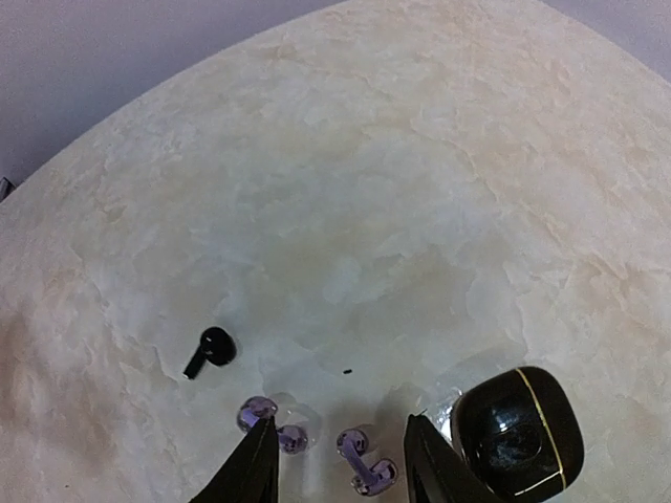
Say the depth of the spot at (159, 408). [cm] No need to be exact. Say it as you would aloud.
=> Fifteen centimetres.
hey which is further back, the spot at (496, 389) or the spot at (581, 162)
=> The spot at (581, 162).
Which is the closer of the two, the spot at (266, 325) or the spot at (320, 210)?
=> The spot at (266, 325).
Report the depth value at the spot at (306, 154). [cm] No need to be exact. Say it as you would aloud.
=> Twenty-two centimetres.
